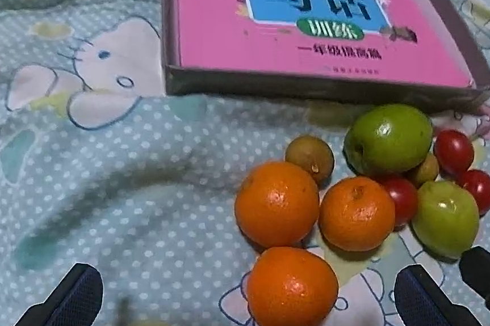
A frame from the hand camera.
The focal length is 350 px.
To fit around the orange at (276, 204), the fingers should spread 1.5 inches.
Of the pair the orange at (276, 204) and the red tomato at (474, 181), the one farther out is the red tomato.
